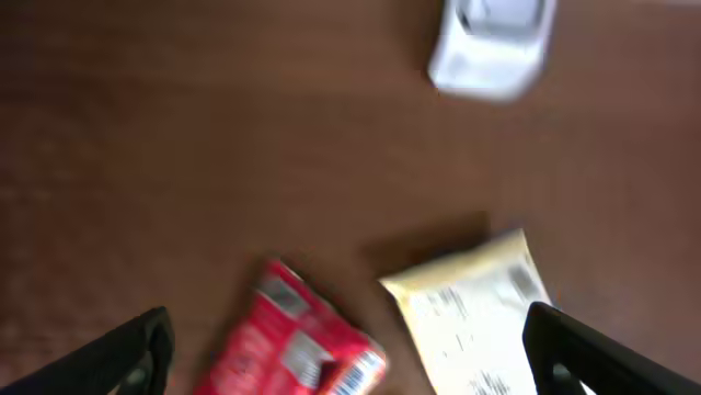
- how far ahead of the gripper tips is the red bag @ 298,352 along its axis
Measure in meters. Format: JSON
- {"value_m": 0.121}
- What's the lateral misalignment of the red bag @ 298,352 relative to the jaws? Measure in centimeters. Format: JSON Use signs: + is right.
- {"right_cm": -4.1}
